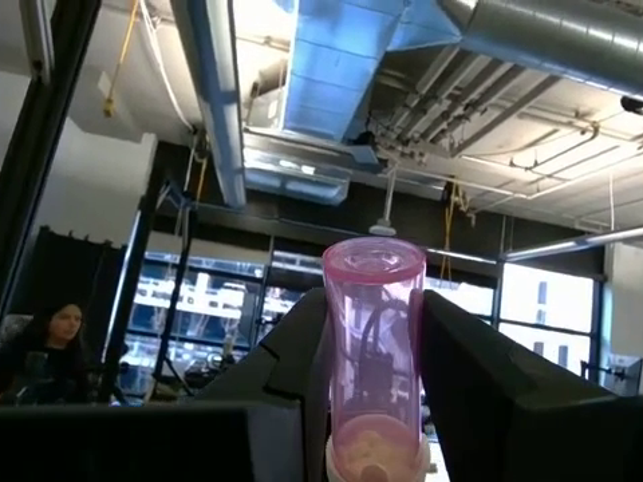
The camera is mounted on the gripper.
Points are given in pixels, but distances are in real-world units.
Q1. how far is it pixel (440, 236) to pixel (596, 67)
A1. Just about 9.9 feet.

Q2. Of pixel (358, 122) and pixel (596, 67), which is a longer way from the camera?
A2. That's pixel (358, 122).

Q3. distance camera pixel (440, 236)
A3. The camera is 15.5 feet from pixel (440, 236).

Q4. which one closer to camera, pixel (194, 153) or pixel (382, 38)?
A4. Pixel (382, 38), I think.

Q5. Depth estimate for pixel (578, 279), please.
A5. That's 15.2 feet.

Q6. Please compute the straight-line distance between pixel (358, 122) and pixel (3, 58).
A6. It comes to 8.5 feet.

Q7. What's the camera's distance to pixel (3, 58)?
A7. I'd say 10.5 feet.

Q8. Between pixel (578, 279) and pixel (382, 38), how far is it?
A8. Roughly 12.7 feet in a straight line.

